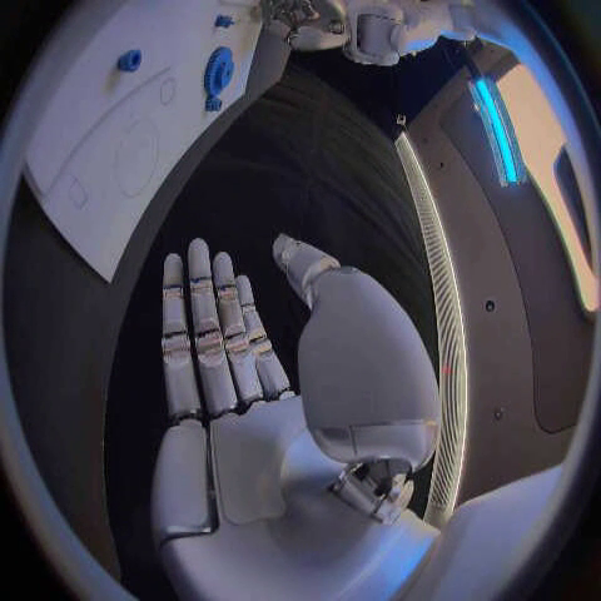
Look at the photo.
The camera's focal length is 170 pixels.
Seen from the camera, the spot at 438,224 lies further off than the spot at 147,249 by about 1.37 metres.
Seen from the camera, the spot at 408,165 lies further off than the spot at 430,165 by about 0.33 metres.
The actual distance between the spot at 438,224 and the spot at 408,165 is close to 1.03 metres.
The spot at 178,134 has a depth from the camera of 0.14 metres.
